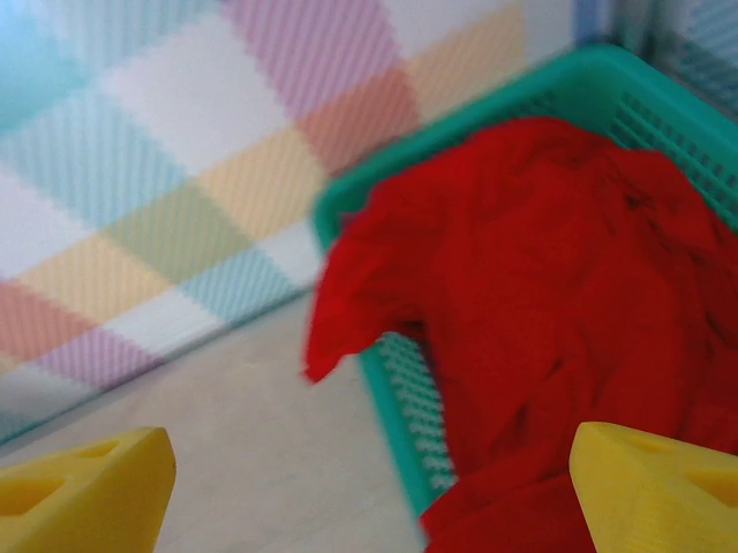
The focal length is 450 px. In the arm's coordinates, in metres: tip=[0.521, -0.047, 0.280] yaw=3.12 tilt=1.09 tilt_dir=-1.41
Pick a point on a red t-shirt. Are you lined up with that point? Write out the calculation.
Red t-shirt: pixel (554, 288)
Spot straight below the gripper: (477, 525)
Offset right in the image ≈ 0.064 m
Offset up in the image ≈ 0.143 m
Image right, in the arm's axes = (cos(yaw), sin(yaw)) = (cos(3.12), sin(3.12)) = (-1.000, 0.022)
Image up, in the arm's axes = (-sin(yaw), cos(yaw)) = (-0.022, -1.000)
Move = offset right × image right + offset up × image up = 0.064 × (-1.000, 0.022) + 0.143 × (-0.022, -1.000) = (-0.067, -0.142) m
Target = tip + move = (0.521, -0.047) + (-0.067, -0.142) = (0.454, -0.189) m
Length of the move = √((-0.067)² + (-0.142)²) = 0.157 m
Lined up (within 0.02 m)? 0.157 ≥ 0.02, so no
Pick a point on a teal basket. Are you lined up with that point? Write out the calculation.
Teal basket: pixel (392, 392)
Spot straight below the gripper: (477, 525)
Offset right in the image ≈ -0.042 m
Offset up in the image ≈ 0.073 m
Image right, in the arm's axes = (cos(yaw), sin(yaw)) = (cos(3.12), sin(3.12)) = (-1.000, 0.022)
Image up, in the arm's axes = (-sin(yaw), cos(yaw)) = (-0.022, -1.000)
Move = offset right × image right + offset up × image up = -0.042 × (-1.000, 0.022) + 0.073 × (-0.022, -1.000) = (0.040, -0.074) m
Target = tip + move = (0.521, -0.047) + (0.040, -0.074) = (0.561, -0.121) m
Length of the move = √(0.040² + (-0.074)²) = 0.084 m
Lined up (within 0.02 m)? 0.084 ≥ 0.02, so no
